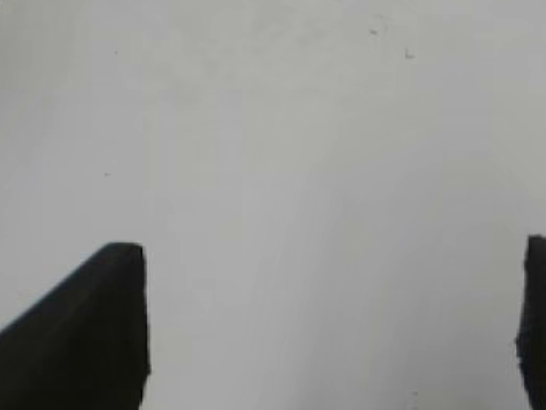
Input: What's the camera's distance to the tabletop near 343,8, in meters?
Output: 0.479 meters
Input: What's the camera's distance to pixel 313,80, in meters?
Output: 0.447 meters
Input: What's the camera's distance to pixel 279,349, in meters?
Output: 0.361 meters
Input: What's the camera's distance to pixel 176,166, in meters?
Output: 0.419 meters
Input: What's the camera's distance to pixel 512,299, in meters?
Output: 0.369 meters
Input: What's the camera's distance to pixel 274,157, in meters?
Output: 0.419 meters
